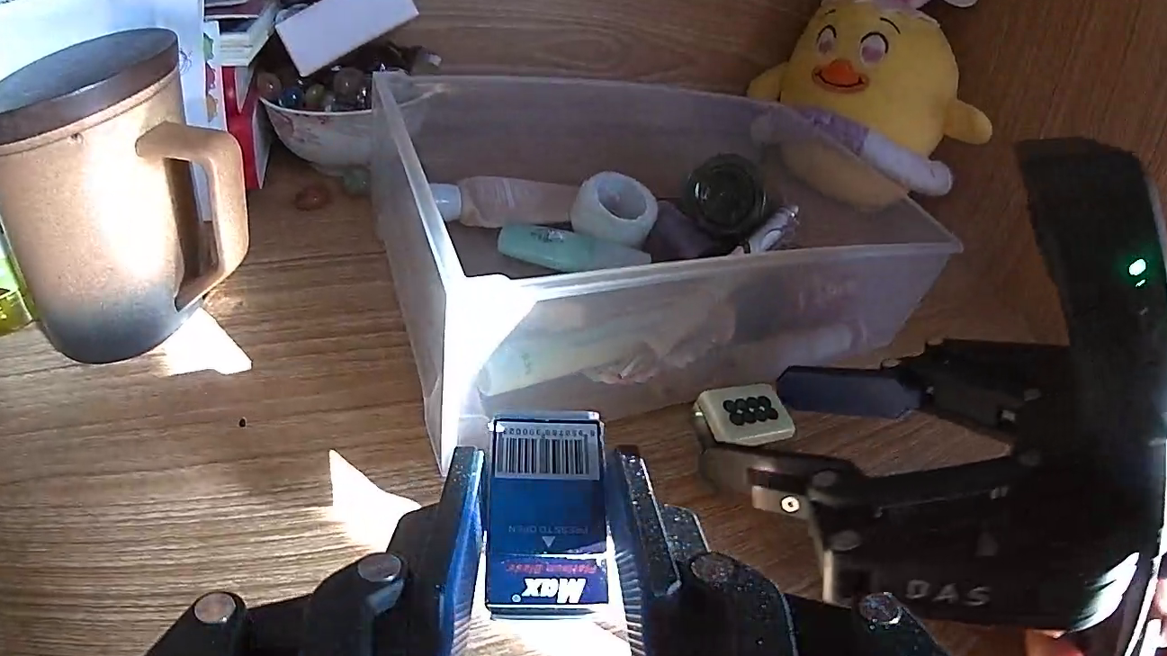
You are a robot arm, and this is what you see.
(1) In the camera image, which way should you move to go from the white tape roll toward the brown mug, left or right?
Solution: left
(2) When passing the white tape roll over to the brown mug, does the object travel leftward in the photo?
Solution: yes
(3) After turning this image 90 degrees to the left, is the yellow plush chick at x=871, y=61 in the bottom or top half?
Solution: top
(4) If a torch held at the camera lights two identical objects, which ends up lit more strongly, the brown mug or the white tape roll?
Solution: the brown mug
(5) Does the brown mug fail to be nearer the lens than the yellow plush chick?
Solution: no
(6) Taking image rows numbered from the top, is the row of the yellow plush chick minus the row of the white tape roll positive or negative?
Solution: negative
